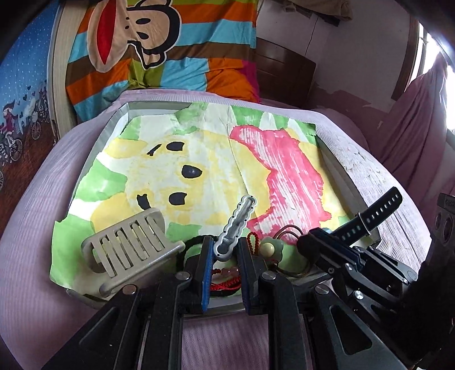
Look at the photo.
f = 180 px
Suppose a toy car drives from the tray at (114, 125) straight to the photo's right side. Does it have to cross the middle of the photo?
yes
If this photo were rotated 180 degrees, which side would the grey slotted rack at (128, 245) be on, right or left?
right
